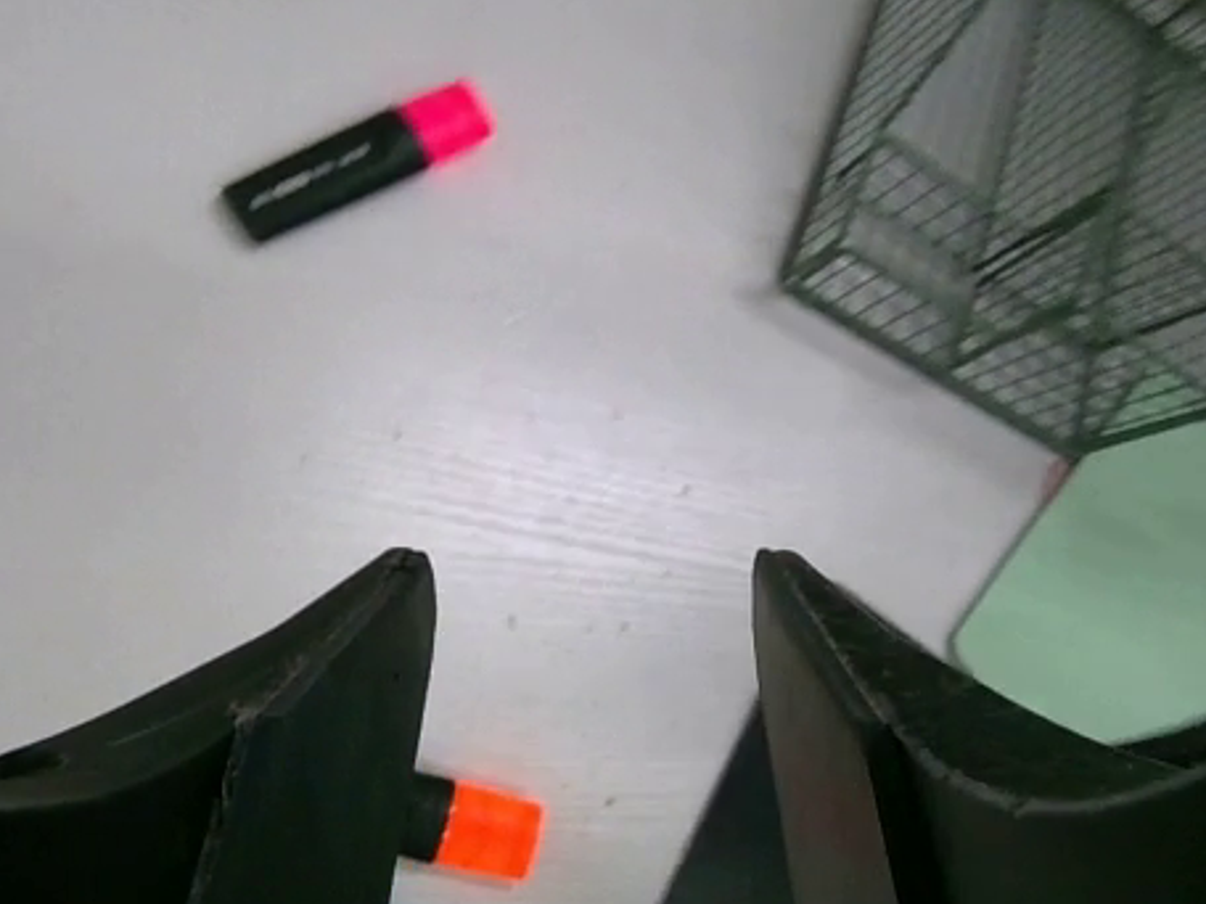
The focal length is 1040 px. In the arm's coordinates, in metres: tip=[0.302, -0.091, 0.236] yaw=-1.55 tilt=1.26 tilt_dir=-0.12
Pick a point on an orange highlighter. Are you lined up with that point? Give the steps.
Orange highlighter: at (480, 831)
Spot straight below the gripper: (349, 712)
Error right in the image: about 0.043 m
Error up in the image: about -0.038 m
Image right, in the arm's axes = (cos(yaw), sin(yaw)) = (cos(-1.55), sin(-1.55)) = (0.021, -1.000)
Image up, in the arm's axes = (-sin(yaw), cos(yaw)) = (1.000, 0.021)
Move = error right * image right + error up * image up = 0.043 * (0.021, -1.000) + (-0.038) * (1.000, 0.021) = (-0.037, -0.044) m
Target = tip + move = (0.302, -0.091) + (-0.037, -0.044) = (0.265, -0.135) m
Distance to move = sqrt((-0.037)^2 + (-0.044)^2) = 0.057 m
Lined up (within 0.02 m)? 0.057 >= 0.02, so no
